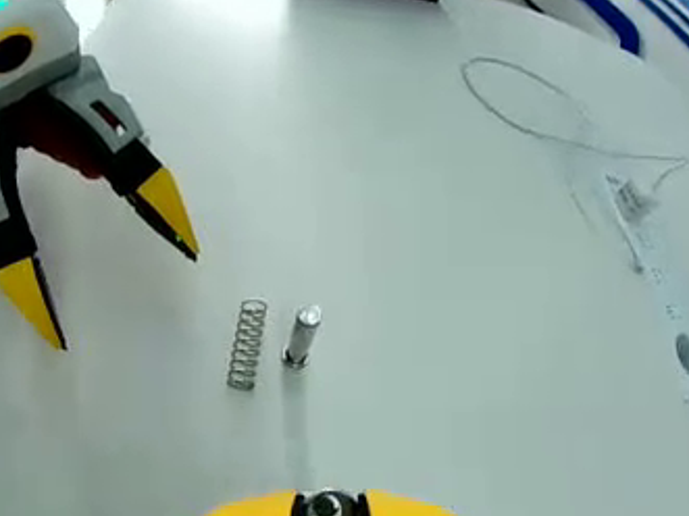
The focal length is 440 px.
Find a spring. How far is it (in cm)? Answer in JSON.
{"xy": [244, 365], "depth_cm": 24.4}
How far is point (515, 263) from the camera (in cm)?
32.5
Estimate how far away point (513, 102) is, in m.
0.450
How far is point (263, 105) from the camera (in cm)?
36.0
